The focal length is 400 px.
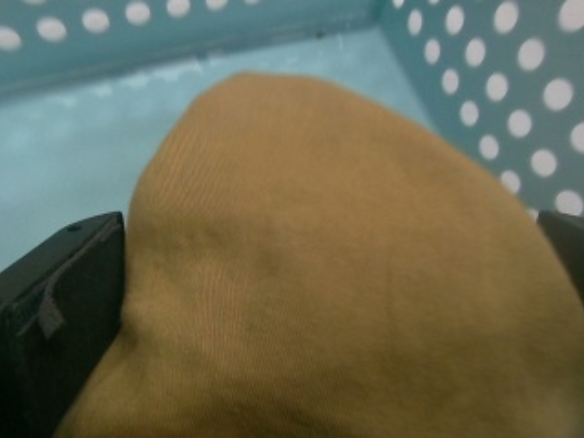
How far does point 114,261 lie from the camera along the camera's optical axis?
8.3 cm

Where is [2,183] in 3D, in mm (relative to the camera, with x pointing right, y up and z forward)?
(-108, 13, 144)

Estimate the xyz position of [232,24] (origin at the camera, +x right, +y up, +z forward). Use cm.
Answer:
(-2.5, 8.0, 16.3)

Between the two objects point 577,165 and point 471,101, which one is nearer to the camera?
point 577,165

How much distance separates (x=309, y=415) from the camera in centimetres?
7.3

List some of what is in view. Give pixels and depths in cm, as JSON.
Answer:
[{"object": "plastic basket", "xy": [533, 110], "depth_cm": 12.7}]

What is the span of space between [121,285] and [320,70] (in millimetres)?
132

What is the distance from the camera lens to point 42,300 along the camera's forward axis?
0.061 meters

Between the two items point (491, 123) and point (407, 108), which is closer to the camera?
point (491, 123)

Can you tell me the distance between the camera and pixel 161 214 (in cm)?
8.5

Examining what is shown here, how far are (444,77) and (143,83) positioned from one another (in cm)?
12.2

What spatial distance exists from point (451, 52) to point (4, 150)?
0.569ft

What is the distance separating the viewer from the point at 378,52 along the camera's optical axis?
184 mm

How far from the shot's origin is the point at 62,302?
0.217 ft

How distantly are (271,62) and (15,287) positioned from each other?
14.4cm

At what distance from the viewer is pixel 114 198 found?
148 millimetres

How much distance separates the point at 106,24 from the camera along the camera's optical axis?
0.469ft
